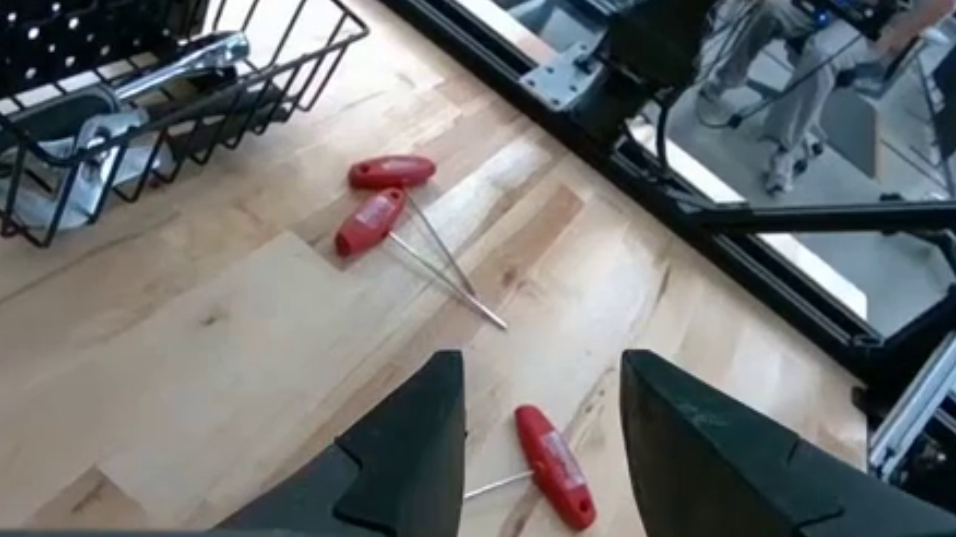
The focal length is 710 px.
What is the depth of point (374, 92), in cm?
59.9
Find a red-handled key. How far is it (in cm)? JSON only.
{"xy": [387, 171], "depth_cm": 51.0}
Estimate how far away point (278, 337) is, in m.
0.39
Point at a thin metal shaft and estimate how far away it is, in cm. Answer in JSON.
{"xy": [398, 239], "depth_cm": 49.0}
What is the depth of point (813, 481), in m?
0.07
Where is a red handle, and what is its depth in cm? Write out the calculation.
Pixel: (557, 474)
Edges: (520, 407), (586, 527)
Size in pixels = √((586 - 520)² + (527 - 407)²) = 137 px
Real size ≈ 7.7 cm
Distance from the camera = focal length · real size / size in pixels = 710 · 7.7 / 137 = 39.9 cm
